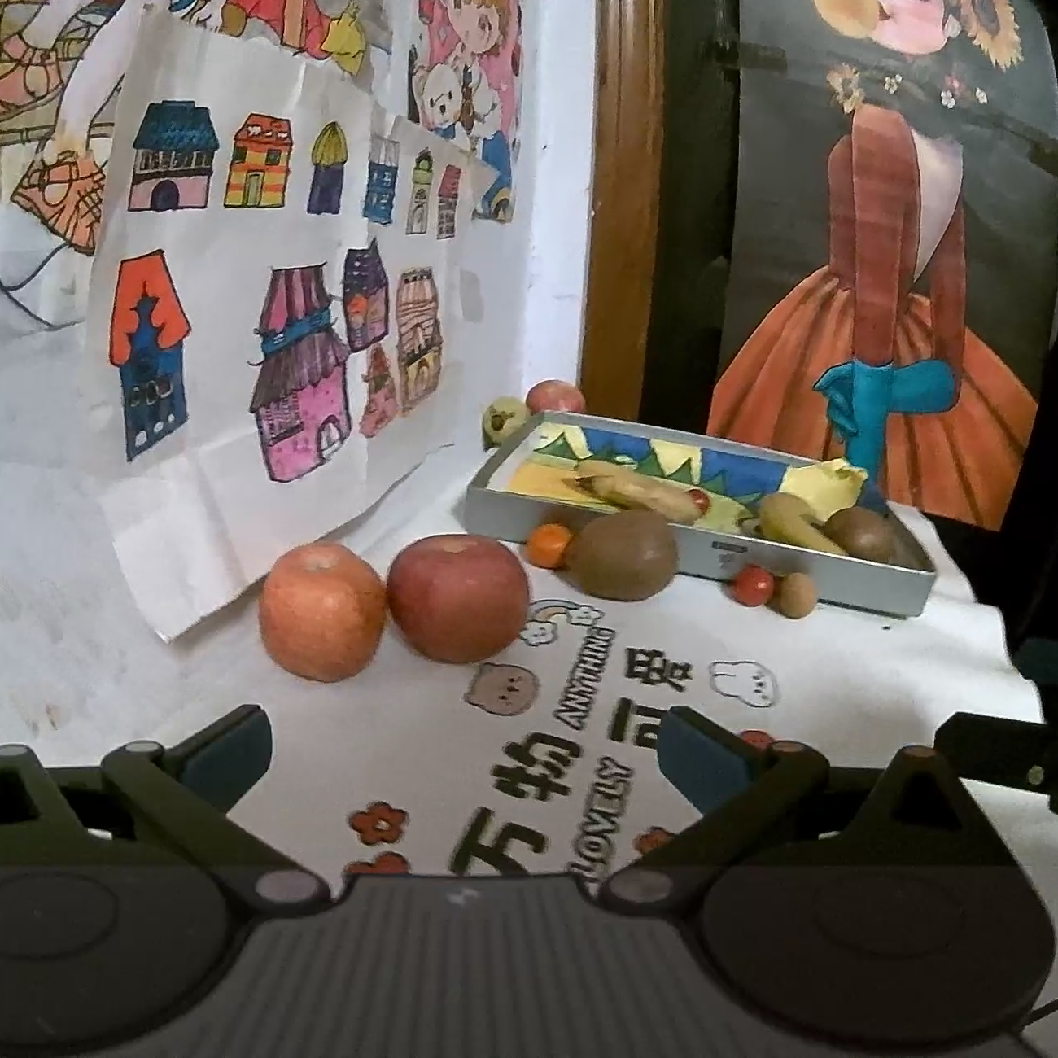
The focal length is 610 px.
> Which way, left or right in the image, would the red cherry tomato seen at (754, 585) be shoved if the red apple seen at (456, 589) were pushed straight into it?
right
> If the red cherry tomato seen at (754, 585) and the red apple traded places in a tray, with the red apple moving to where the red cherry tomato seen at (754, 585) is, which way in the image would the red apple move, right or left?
right
